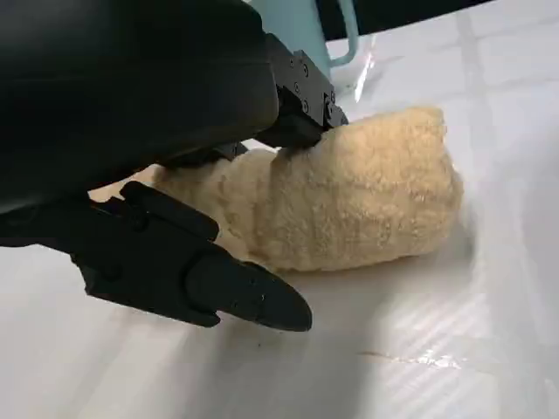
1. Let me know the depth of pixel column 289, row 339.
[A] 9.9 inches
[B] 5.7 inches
[B] 5.7 inches
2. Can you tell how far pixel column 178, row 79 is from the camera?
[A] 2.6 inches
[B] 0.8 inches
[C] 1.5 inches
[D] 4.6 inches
[A] 2.6 inches
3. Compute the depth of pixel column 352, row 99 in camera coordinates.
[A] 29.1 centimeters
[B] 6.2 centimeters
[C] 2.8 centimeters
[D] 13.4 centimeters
[A] 29.1 centimeters
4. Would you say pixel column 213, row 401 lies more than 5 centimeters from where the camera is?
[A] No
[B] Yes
[B] Yes
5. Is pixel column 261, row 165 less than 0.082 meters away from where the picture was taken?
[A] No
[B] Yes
[A] No
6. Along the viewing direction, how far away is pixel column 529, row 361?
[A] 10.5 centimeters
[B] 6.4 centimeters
[A] 10.5 centimeters
